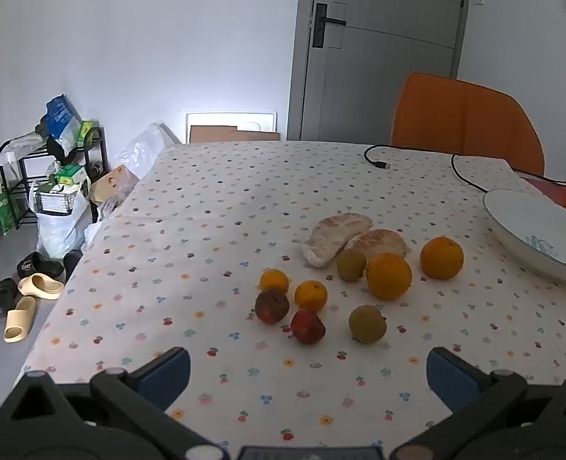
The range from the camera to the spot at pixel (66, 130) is 151 cm.
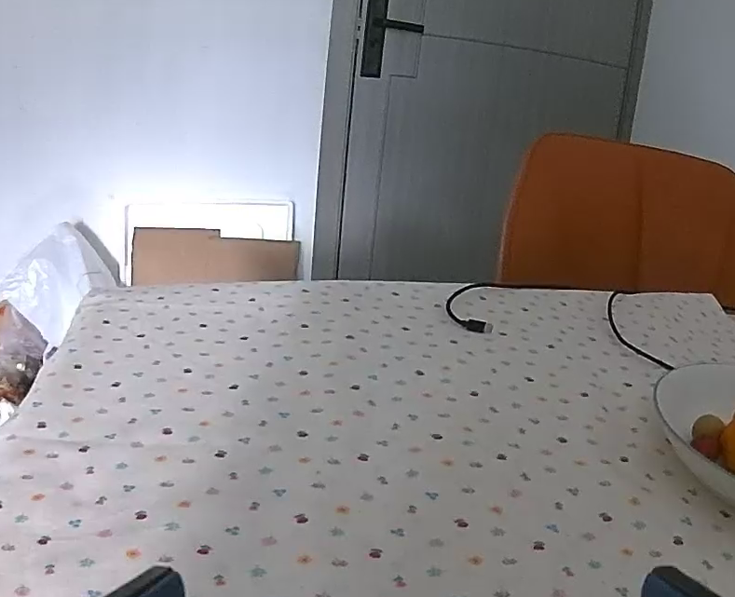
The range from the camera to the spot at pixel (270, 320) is 61 cm.
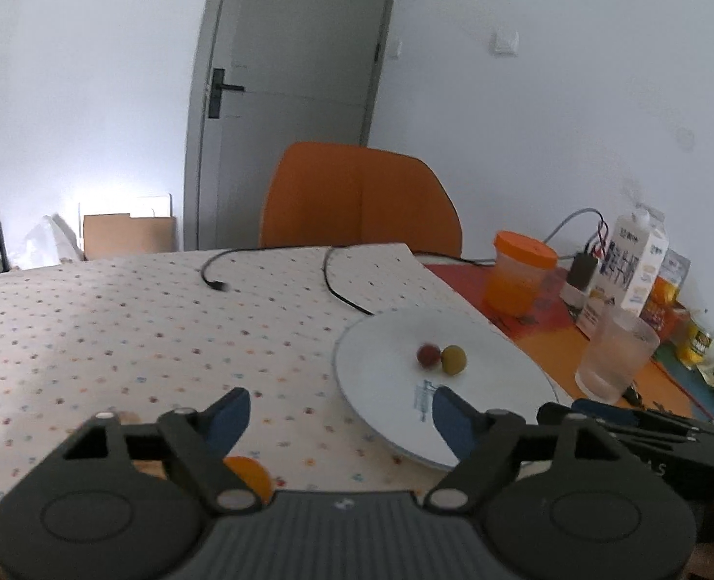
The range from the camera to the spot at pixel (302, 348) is 35 cm.
